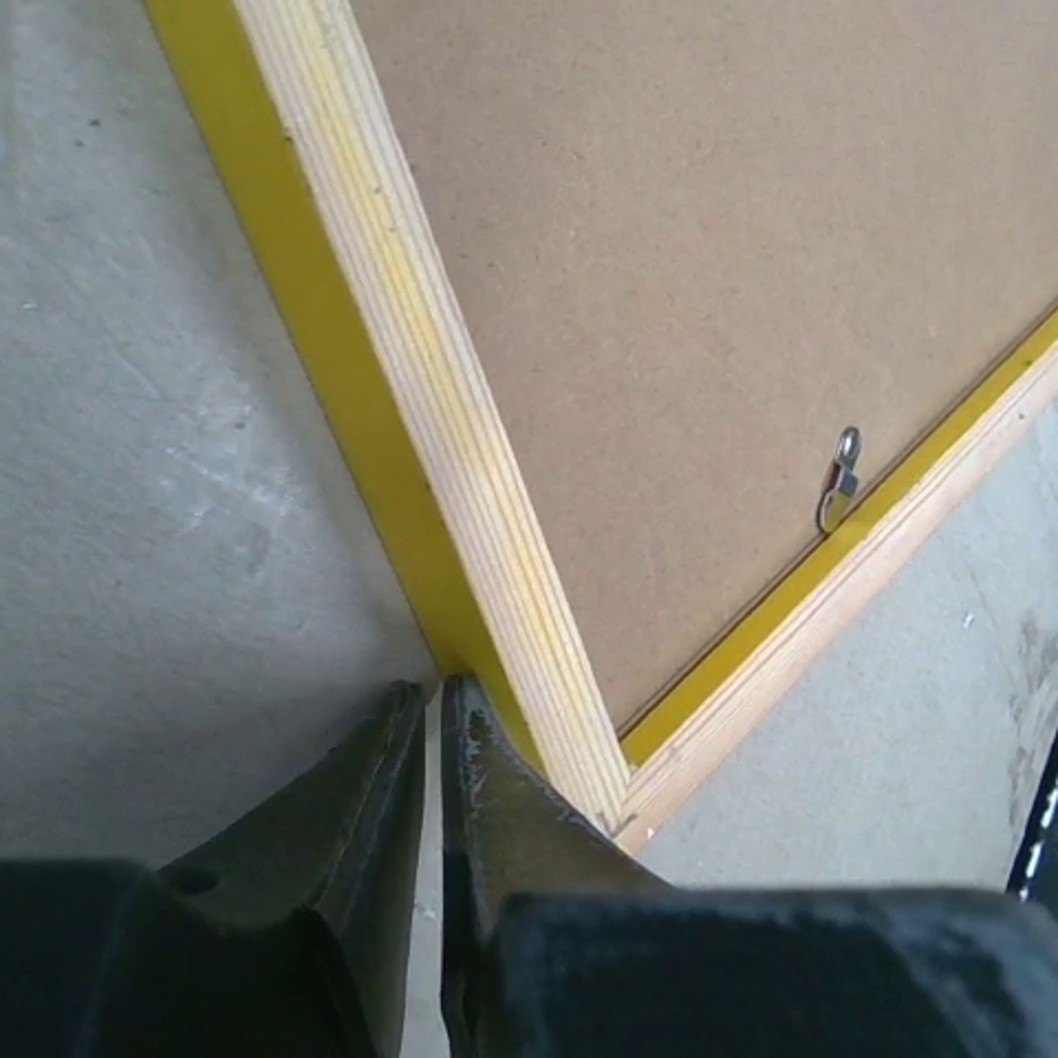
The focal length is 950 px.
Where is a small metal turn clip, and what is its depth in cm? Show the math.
Pixel: (843, 474)
Opposite edges: (828, 531), (857, 429)
Apparent span = sqrt((857 - 828)^2 + (531 - 429)^2) = 106 px
True span ≈ 2.4 cm
Depth = focal length * true span / apparent span = 950 * 2.4 / 106 = 21.5 cm
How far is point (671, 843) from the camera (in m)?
0.201
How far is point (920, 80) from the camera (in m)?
0.208
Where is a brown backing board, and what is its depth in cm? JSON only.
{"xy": [770, 199], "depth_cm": 18.2}
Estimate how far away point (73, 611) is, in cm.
11.7
